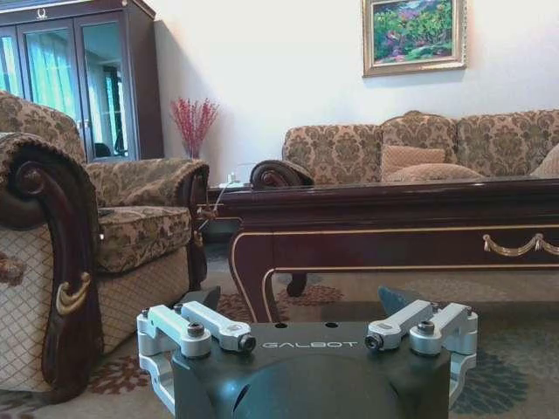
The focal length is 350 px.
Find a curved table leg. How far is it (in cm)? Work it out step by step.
Pixel: (251, 255)
Opposite edges: (233, 278), (271, 275)
Size in pixels = sqrt((271 - 233)**2 + (278 - 275)**2) = 38 px
Actual size ~ 9.9 cm
Depth = focal length * actual size / size in pixels = 350 * 9.9 / 38 = 91.2 cm
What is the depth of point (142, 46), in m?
2.877
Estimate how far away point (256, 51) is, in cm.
297.2
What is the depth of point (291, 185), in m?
2.079
